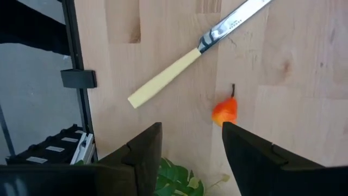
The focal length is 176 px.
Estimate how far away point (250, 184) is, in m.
0.074
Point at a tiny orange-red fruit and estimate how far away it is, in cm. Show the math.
Location: (224, 111)
Edge pixels: (216, 105), (237, 105)
Apparent span = 237 − 216 = 21 px
Real span ≈ 2.4 cm
Distance from the camera = focal length × real span ÷ apparent span = 176 × 2.4 ÷ 21 = 20.1 cm
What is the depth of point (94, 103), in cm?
26.5
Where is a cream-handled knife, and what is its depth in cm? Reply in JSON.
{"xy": [191, 57], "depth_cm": 20.1}
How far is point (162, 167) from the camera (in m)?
0.197
